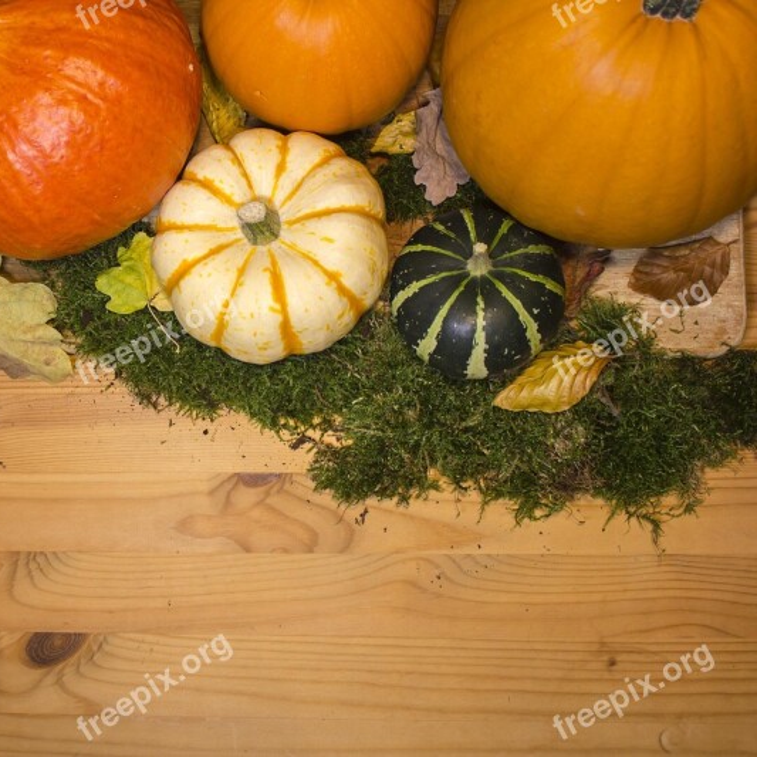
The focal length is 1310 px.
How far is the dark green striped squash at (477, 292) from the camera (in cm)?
55.1
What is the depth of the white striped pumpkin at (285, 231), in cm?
55.4
